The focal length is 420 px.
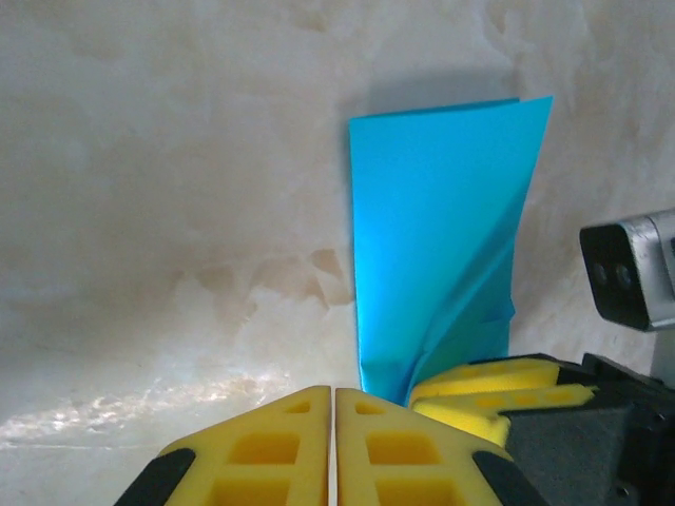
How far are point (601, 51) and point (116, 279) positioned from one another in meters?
0.245

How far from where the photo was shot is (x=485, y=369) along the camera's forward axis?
0.600ft

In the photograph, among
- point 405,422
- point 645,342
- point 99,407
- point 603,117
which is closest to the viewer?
point 405,422

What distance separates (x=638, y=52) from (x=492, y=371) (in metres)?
0.202

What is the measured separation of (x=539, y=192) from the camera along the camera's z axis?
20.4cm

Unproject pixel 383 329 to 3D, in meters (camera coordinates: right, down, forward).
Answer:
(0.020, 0.028, 0.159)

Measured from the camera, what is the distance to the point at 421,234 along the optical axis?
0.158m

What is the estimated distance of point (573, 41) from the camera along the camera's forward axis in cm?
19.2

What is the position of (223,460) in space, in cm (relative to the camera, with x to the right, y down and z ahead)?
(-1.6, 3.1, 6.2)

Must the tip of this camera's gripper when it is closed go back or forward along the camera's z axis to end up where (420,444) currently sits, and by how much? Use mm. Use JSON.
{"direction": "back", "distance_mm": 23}

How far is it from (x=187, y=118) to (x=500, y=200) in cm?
13.3

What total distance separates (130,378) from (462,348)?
142 mm

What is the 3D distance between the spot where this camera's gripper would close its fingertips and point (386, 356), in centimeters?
7.3

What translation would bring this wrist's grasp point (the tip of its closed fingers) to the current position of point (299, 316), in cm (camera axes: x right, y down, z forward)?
(-1.1, -1.5, 4.1)

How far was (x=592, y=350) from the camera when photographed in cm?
29.0

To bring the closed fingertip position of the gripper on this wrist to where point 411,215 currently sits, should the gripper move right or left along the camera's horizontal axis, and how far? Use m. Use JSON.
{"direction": "right", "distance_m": 0.029}

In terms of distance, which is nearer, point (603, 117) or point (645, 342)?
point (603, 117)

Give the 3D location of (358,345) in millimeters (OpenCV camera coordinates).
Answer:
(10, 33, 154)

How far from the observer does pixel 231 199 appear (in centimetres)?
11.3

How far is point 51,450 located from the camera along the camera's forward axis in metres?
0.101

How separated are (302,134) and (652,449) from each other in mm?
149

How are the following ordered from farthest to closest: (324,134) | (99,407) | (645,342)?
(645,342) > (324,134) > (99,407)

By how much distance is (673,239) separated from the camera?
0.448 ft

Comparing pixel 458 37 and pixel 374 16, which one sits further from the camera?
pixel 458 37

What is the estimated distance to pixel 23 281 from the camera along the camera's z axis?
0.090 metres

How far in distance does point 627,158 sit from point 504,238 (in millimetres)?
133

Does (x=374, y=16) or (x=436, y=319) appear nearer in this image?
(x=374, y=16)
